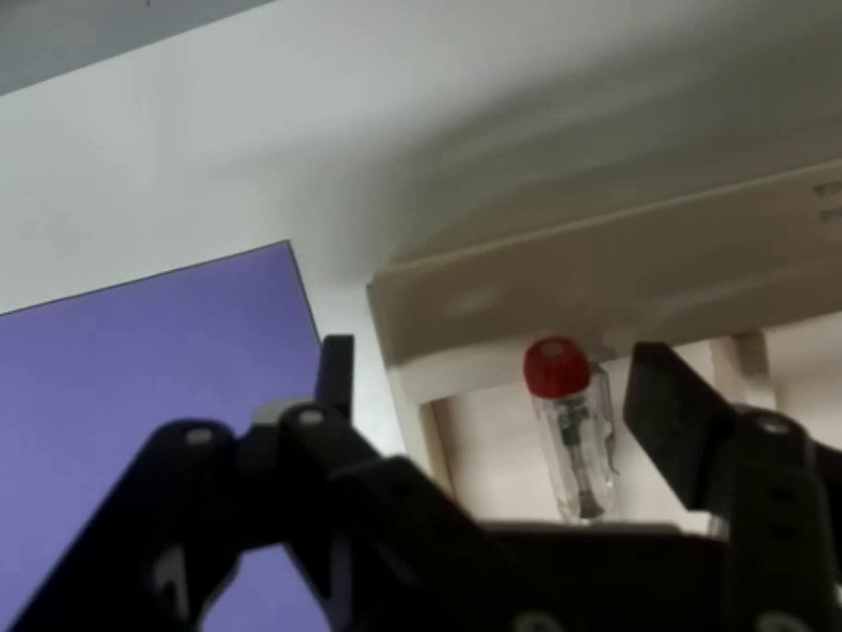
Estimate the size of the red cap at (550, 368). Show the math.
Actual span ≈ 1.6 cm
Endpoints: (523, 368), (589, 368)
Span in the image = 589 - 523 = 66 px
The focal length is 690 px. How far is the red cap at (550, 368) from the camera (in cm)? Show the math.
Distance = focal length × actual span / span in the image = 690 × 1.6 / 66 = 16.7 cm
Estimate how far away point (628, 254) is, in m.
0.175
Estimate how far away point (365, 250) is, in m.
0.204
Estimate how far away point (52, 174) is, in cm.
20.5
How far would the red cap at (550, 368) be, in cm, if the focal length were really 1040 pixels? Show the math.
Distance = focal length × actual span / span in the image = 1040 × 1.6 / 66 = 25.2 cm
